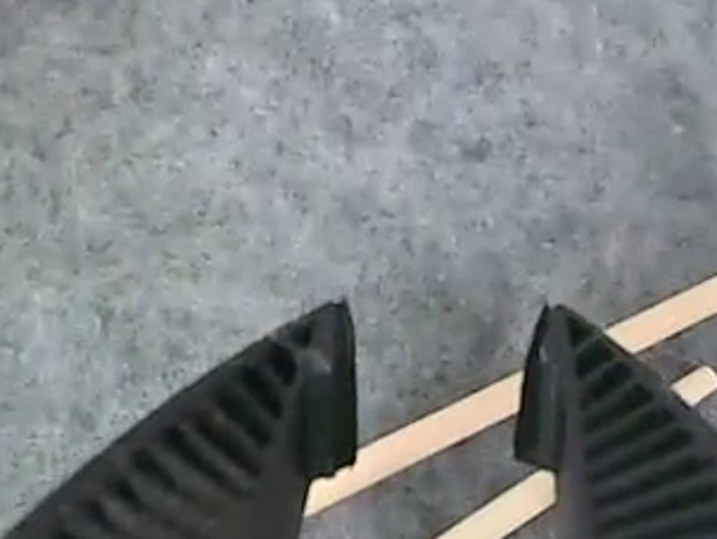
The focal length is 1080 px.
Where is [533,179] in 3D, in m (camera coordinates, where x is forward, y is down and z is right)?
(0.190, -0.016, 0.031)

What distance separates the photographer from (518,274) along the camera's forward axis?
18.7 centimetres

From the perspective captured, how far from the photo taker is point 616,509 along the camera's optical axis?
0.098 m

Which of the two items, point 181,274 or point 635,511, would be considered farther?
point 181,274

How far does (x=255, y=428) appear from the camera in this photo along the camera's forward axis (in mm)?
113

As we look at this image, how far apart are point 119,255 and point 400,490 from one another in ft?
0.195

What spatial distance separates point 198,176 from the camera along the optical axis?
0.183 m

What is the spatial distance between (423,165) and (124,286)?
2.14 inches

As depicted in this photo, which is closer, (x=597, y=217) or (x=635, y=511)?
(x=635, y=511)

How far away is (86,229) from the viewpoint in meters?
0.179

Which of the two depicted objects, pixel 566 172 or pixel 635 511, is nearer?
pixel 635 511

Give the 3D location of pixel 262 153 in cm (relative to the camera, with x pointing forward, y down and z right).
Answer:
(18.5, -2.0, -1.7)

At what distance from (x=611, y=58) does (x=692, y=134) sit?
0.020 meters

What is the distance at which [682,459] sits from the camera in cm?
10.4

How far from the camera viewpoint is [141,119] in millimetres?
183

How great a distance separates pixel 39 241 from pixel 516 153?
82 mm

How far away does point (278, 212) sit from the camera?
0.601ft

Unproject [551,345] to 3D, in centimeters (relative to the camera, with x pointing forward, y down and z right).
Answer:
(12.5, 0.9, 2.2)

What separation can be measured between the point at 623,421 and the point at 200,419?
4.3 centimetres

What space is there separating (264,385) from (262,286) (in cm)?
6.3

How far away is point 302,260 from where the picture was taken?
0.599 feet
